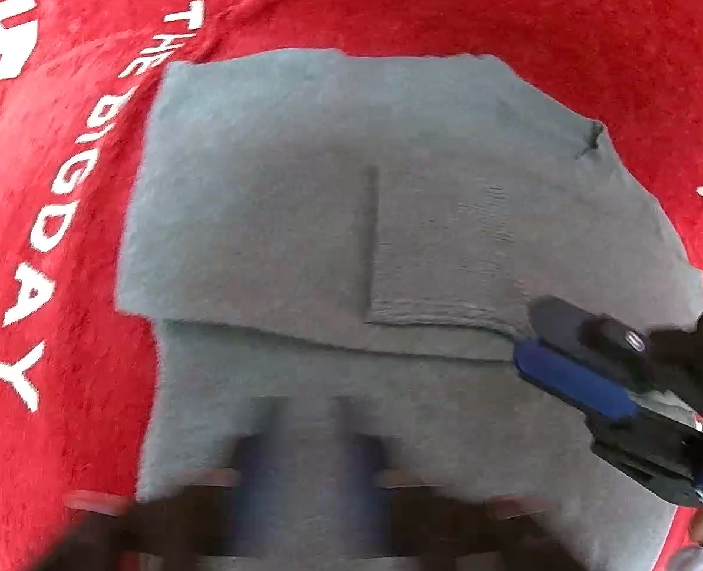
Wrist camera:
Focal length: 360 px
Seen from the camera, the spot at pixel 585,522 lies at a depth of 0.162m.
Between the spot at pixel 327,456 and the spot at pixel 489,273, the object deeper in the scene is the spot at pixel 489,273.
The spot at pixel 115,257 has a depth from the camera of 0.154m.
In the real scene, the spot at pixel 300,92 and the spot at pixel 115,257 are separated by 0.137m, point to point.
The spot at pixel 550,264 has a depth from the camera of 0.204m.
